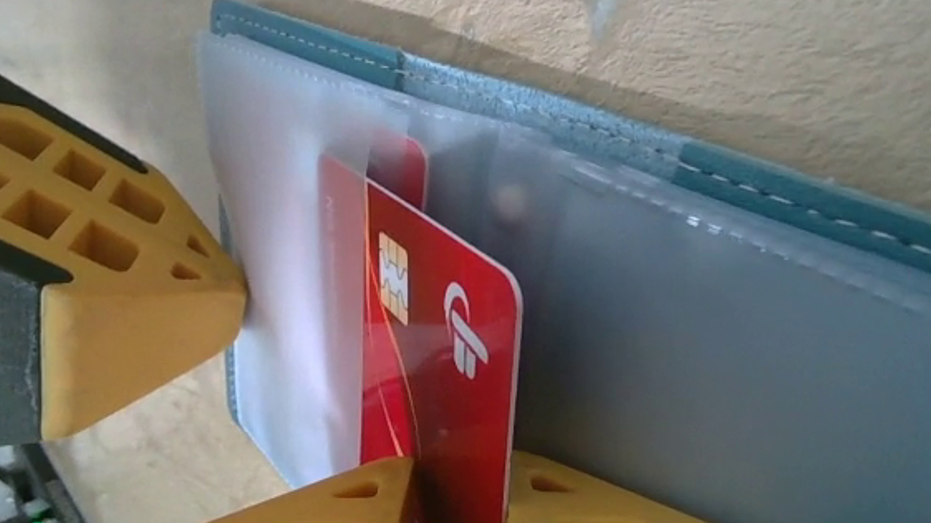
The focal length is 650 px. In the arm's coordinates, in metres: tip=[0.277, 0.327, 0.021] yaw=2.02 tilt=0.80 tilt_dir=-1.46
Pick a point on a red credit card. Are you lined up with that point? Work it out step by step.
Red credit card: pixel (451, 353)
Where the gripper would land if it went straight down: (458, 484)
Error right in the picture ≈ 0.007 m
Error up in the picture ≈ 0.024 m
Picture right, in the arm's axes = (cos(yaw), sin(yaw)) = (cos(2.02), sin(2.02)) = (-0.434, 0.901)
Picture up, in the arm's axes = (-sin(yaw), cos(yaw)) = (-0.901, -0.434)
Move = error right × picture right + error up × picture up = 0.007 × (-0.434, 0.901) + 0.024 × (-0.901, -0.434) = (-0.025, -0.004) m
New position = tip + move = (0.277, 0.327) + (-0.025, -0.004) = (0.252, 0.323) m
Length of the move = √((-0.025)² + (-0.004)²) = 0.025 m
Lined up (within 0.02 m)? 0.025 ≥ 0.02, so no
